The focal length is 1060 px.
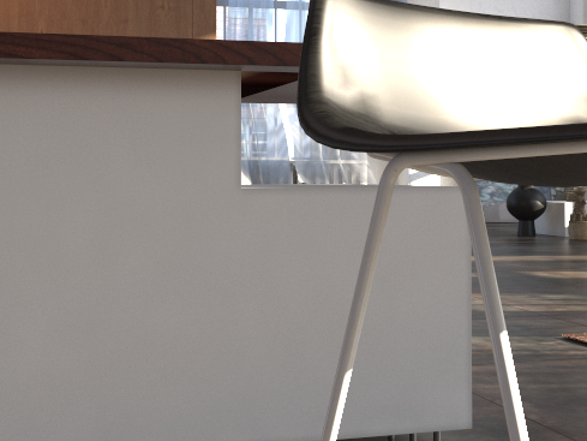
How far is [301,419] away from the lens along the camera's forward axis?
234cm

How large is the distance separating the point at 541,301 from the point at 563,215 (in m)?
5.92

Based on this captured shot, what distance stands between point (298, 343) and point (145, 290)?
352 mm

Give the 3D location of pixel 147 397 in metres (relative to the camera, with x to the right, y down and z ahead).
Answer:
(-0.30, 0.36, 2.25)

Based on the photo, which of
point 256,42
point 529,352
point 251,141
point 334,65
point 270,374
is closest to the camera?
point 334,65

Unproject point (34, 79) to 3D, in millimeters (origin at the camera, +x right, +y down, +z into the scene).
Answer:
(-524, -285, 2159)

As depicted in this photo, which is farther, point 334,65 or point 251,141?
point 251,141

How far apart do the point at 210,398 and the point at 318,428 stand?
0.25 metres

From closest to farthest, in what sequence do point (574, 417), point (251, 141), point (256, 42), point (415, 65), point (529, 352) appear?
point (415, 65) < point (256, 42) < point (574, 417) < point (529, 352) < point (251, 141)

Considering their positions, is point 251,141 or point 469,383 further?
point 251,141

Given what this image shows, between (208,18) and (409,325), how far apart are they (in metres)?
2.32

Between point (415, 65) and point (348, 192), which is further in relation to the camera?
point (348, 192)

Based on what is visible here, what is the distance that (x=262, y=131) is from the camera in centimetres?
1356

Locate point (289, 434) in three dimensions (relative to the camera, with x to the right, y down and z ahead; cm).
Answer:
(-1, 46, 233)

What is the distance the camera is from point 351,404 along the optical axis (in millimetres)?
2367

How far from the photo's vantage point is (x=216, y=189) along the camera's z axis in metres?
2.27

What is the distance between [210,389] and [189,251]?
296 mm

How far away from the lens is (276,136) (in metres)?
13.5

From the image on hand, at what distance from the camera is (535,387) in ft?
11.3

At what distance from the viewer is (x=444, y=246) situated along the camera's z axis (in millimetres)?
2411

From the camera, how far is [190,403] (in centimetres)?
227

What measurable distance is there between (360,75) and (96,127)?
1.50 metres

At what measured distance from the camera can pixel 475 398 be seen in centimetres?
328
